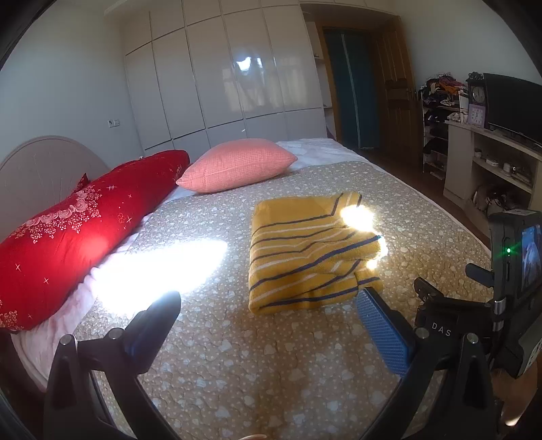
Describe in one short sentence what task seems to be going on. A robot seems to be folding or handling a striped cloth item on a bed.
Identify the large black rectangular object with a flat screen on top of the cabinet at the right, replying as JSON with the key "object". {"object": "television"}
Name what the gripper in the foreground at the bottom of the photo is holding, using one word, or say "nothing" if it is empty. Nothing
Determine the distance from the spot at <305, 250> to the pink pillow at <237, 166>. 18.8 inches
